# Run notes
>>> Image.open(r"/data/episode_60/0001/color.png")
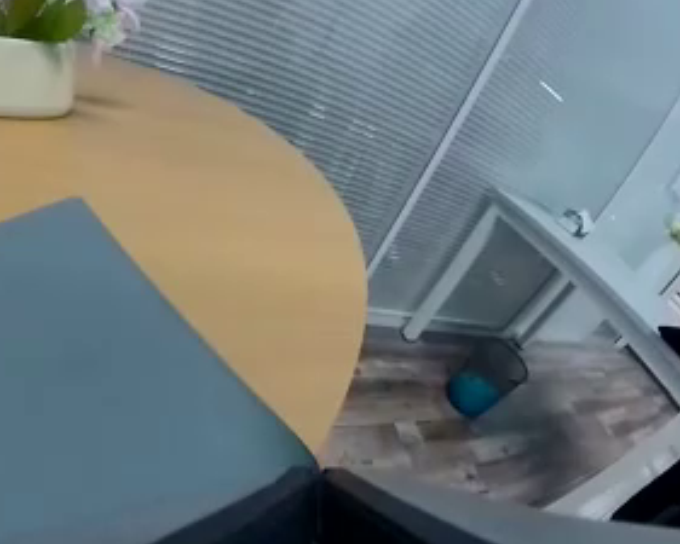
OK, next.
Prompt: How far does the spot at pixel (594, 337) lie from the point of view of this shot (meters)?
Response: approx. 2.58 meters

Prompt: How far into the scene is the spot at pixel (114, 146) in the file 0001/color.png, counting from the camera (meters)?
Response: approx. 0.31 meters

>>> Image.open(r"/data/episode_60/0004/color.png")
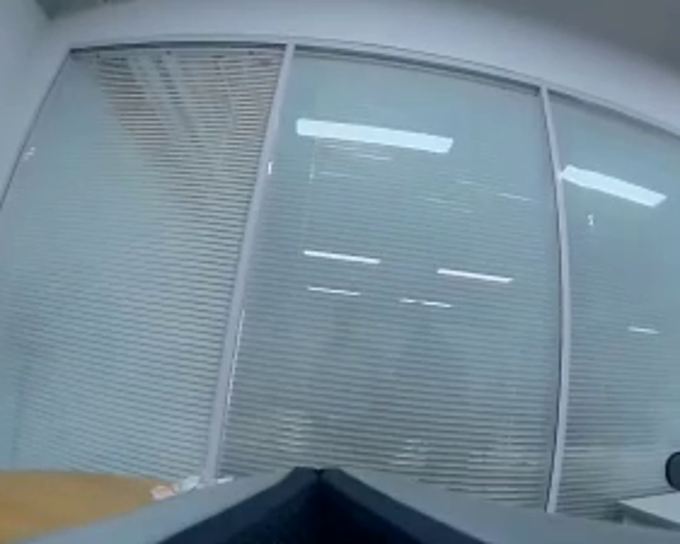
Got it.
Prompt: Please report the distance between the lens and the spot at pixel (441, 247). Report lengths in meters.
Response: approx. 1.21 meters

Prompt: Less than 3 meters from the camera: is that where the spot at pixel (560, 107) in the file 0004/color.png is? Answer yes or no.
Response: yes

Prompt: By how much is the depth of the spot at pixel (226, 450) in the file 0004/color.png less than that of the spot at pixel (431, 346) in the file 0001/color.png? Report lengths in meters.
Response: 0.66 meters

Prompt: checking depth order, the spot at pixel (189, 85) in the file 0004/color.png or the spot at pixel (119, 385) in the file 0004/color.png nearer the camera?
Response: the spot at pixel (119, 385) in the file 0004/color.png

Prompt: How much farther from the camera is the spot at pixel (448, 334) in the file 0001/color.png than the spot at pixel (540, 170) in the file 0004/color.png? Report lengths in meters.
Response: 0.45 meters

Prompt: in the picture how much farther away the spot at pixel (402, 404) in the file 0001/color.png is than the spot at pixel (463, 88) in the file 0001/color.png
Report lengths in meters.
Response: approx. 0.23 meters

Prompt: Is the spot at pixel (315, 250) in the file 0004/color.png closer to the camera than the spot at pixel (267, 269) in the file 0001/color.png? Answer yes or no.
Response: no

